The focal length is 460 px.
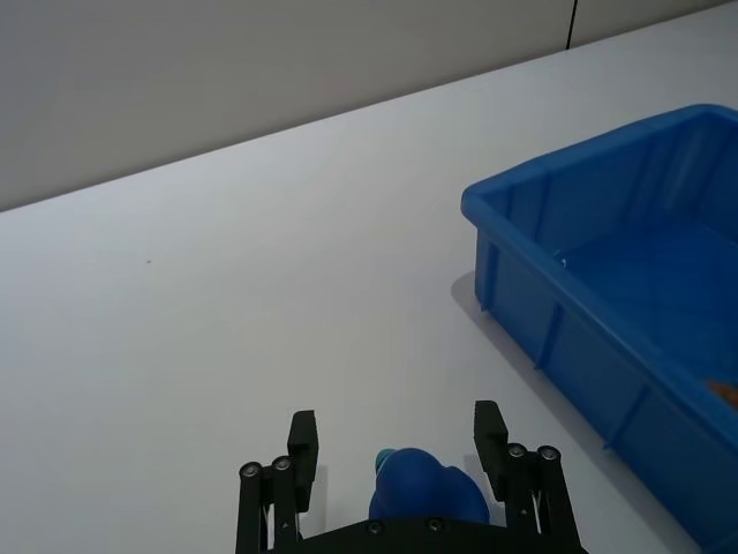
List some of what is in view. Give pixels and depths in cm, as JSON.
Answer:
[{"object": "blue doll", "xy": [421, 500], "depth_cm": 14.4}]

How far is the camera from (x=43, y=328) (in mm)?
267

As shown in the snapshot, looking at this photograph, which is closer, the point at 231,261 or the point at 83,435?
the point at 83,435

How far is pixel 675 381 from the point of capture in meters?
0.142

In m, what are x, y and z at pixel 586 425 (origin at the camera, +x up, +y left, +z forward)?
(-0.070, -0.098, 0.205)

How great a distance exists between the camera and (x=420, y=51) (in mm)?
456

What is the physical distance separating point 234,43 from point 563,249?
312 millimetres

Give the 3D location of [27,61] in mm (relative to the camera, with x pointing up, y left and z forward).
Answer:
(152, 251, 329)

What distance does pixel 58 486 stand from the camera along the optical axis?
0.650 ft

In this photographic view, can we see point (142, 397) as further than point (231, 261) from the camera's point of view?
No

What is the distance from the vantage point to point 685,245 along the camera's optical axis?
0.272 m

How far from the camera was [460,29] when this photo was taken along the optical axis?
1.507 feet

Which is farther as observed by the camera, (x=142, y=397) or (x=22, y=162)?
(x=22, y=162)

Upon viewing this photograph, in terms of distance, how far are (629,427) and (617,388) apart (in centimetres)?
1.9

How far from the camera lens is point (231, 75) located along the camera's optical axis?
394 mm

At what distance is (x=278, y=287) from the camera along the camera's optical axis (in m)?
0.278

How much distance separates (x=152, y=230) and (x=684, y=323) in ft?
1.115

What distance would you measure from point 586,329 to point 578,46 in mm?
488
